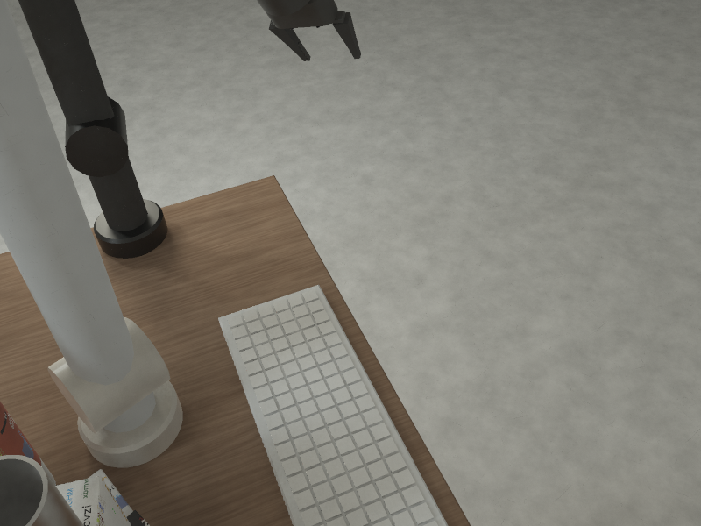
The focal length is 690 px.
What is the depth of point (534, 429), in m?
1.411
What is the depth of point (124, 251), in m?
0.923
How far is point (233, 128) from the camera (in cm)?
228.8
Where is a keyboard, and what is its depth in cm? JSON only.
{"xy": [323, 418], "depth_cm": 72.0}
